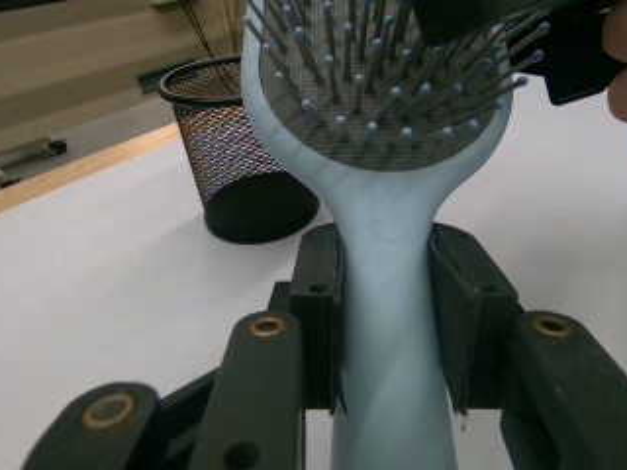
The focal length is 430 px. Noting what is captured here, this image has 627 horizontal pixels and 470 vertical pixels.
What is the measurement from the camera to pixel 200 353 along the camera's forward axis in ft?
0.716

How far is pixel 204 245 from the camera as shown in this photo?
0.289 metres

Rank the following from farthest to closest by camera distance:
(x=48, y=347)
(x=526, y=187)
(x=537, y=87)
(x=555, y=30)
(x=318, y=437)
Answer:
(x=537, y=87) > (x=526, y=187) > (x=48, y=347) > (x=318, y=437) > (x=555, y=30)

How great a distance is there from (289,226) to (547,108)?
0.299 meters

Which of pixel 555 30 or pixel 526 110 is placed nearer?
pixel 555 30

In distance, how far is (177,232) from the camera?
30.6 centimetres

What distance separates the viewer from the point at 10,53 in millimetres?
1162

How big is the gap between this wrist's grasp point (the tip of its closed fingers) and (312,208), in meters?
0.186

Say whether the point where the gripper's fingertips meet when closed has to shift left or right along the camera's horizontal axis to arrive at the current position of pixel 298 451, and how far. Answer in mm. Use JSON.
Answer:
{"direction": "left", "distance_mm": 19}

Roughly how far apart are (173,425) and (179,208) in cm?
27.9

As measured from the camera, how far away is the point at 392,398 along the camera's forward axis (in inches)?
3.30

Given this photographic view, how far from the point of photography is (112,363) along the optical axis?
0.220 m

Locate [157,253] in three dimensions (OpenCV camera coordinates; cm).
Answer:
(-10.2, 1.2, 28.8)

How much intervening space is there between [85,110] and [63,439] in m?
1.505

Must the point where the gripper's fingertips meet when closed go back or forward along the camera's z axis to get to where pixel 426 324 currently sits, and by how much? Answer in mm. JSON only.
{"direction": "back", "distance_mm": 23}

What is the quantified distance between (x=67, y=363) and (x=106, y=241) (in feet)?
0.340

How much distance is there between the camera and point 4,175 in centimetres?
166.7

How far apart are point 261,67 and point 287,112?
1.2cm

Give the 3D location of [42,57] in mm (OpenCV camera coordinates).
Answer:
(-742, -486, 1209)

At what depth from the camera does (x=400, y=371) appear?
0.085 meters

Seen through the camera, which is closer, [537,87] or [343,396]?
[343,396]

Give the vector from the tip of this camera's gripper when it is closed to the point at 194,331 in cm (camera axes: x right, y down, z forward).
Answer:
(-8.0, 4.4, 11.7)

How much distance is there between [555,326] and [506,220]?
0.226 meters

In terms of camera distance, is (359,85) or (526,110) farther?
(526,110)

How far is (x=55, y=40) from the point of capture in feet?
3.967

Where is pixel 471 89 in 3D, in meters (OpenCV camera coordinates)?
(0.035, -0.032, 0.091)

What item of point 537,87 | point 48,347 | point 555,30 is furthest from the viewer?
point 537,87
